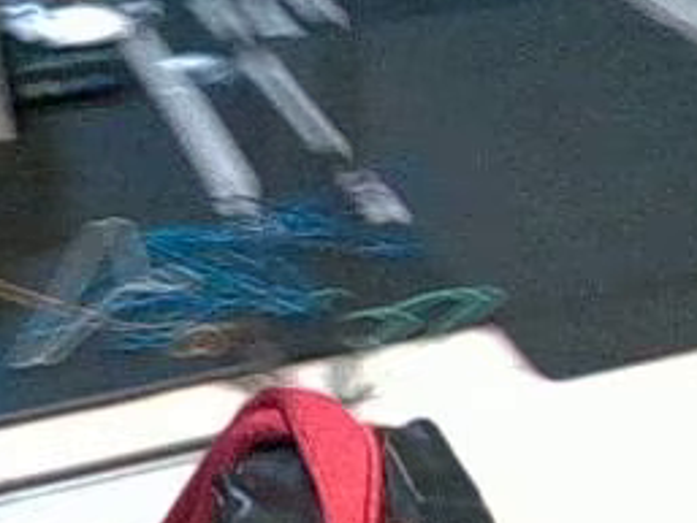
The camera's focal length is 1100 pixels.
Q1. I'd like the distance from the camera to the point at (207, 396). Report lengths in mm.
A1. 1373

Q2. Can you see whether the point at (253, 513) or the point at (494, 364) is farther from the camera?
A2. point at (494, 364)

Q3. Please tell me whether the point at (302, 367) or the point at (248, 421) is farther from the camera.
A3. point at (302, 367)

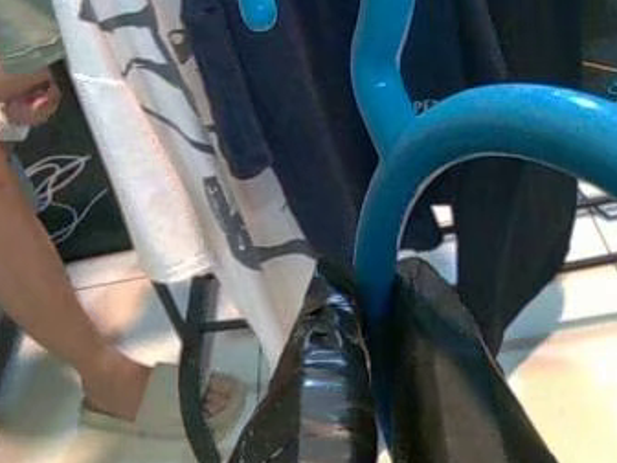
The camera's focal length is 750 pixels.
Q4. I'd like the distance from the camera to the point at (588, 318). Report lengths in mm.
A4. 1042

Q5. Can you see whether the point at (388, 89) or the point at (175, 384) is farther from the camera?
A5. point at (175, 384)

Q6. Please tell me whether the point at (386, 173) or the point at (610, 243) is farther from the camera.
A6. point at (610, 243)

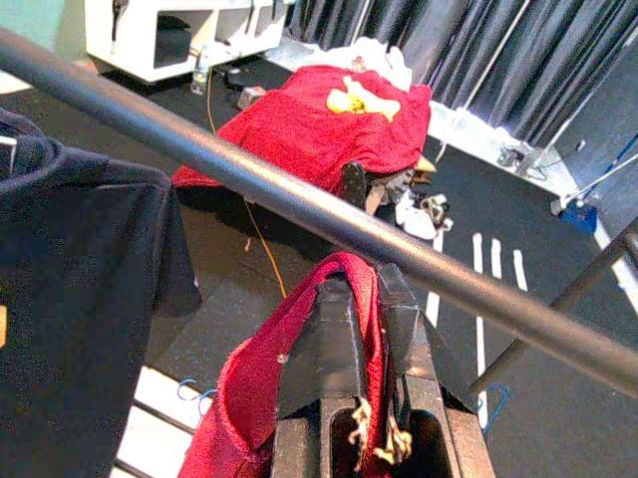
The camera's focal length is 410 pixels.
Q7. I'd like the distance from the camera to the point at (263, 447). Report lengths in mm.
A7. 86

Q8. Can you see whether the point at (396, 283) or the red cloth at (320, 130) is farther from the camera?
A8. red cloth at (320, 130)

Q9. Please tell me whether the point at (89, 387) or the point at (304, 82) is farther from the camera.
A9. point at (304, 82)

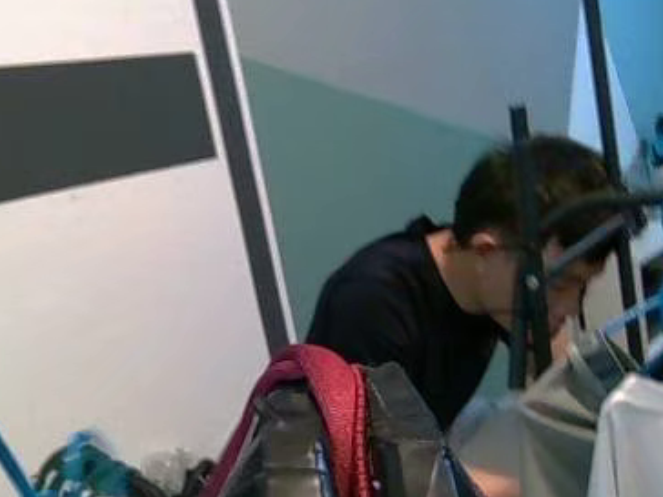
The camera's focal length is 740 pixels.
Q10. I'd like the distance from the camera to the rack at (530, 243). Report lengths in mm.
A10. 860

Q11. Can you see whether the point at (640, 365) or the point at (441, 339) is farther from the camera?
A11. point at (441, 339)

Q12. Please tell me whether the point at (0, 133) or the point at (305, 383) is farther from the camera.
A12. point at (0, 133)

